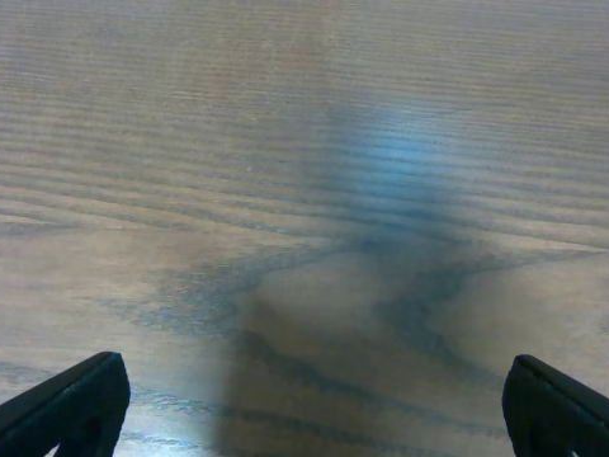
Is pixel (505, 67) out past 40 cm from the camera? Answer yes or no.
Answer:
No.
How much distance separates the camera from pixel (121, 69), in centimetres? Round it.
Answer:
24
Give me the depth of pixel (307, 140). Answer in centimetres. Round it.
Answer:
22
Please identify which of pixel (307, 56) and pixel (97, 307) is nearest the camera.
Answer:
pixel (97, 307)
